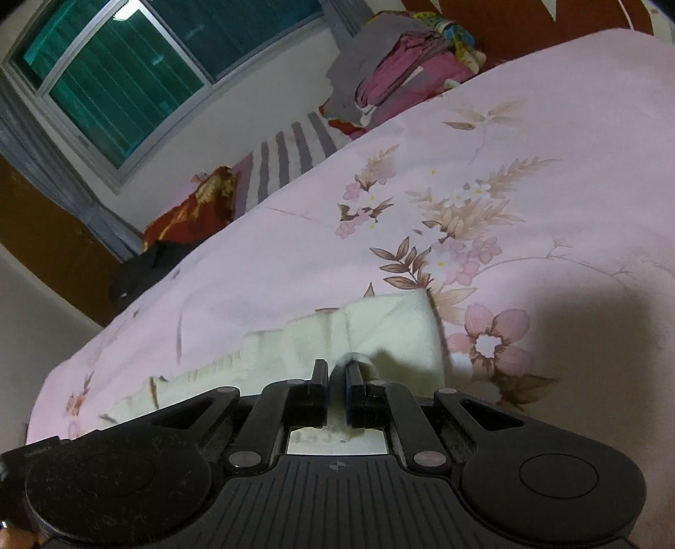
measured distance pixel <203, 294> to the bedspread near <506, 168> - 0.334 meters
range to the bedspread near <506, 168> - 0.212 meters
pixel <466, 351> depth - 0.160 meters
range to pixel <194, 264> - 0.401 meters
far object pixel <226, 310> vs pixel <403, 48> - pixel <403, 48>
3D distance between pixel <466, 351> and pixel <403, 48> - 1.136 meters
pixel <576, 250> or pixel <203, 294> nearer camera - pixel <576, 250>
